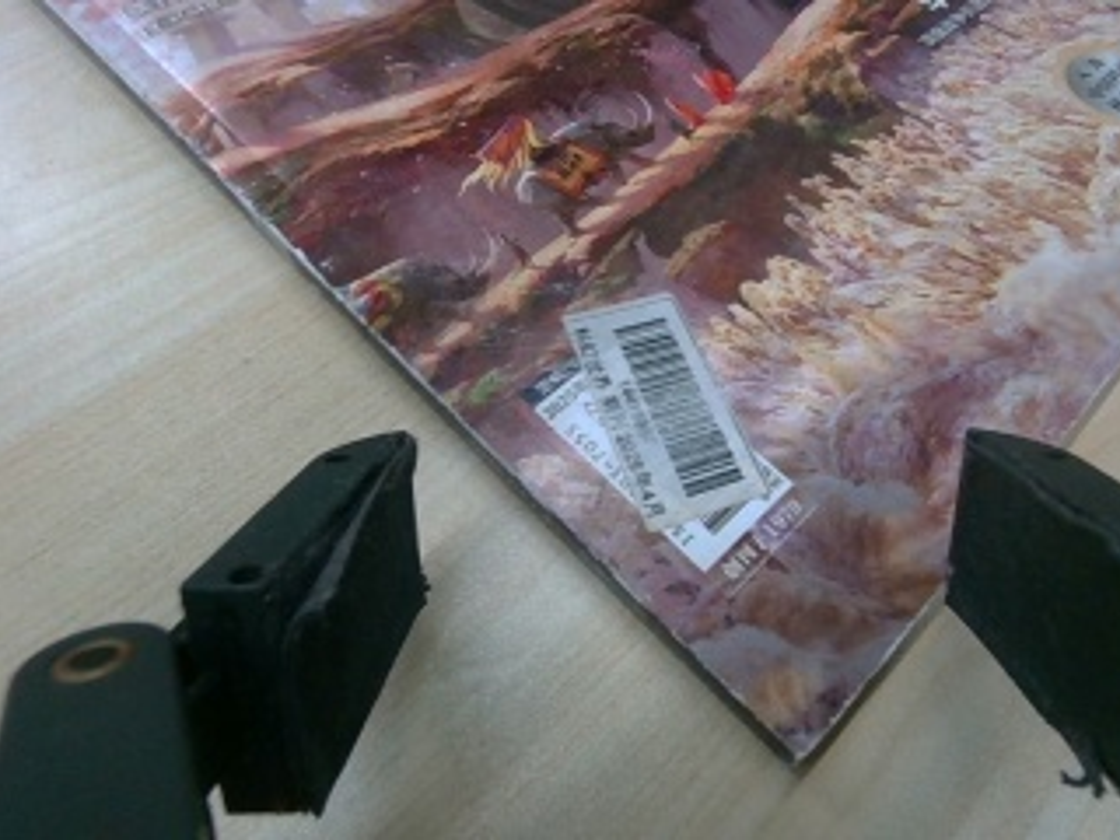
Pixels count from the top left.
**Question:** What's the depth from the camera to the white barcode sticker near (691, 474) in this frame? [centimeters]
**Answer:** 11 cm

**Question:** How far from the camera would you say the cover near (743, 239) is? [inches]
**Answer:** 5 in

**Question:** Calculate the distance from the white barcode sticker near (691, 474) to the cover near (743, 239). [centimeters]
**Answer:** 5 cm

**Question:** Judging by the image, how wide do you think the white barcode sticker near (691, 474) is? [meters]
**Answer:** 0.02 m

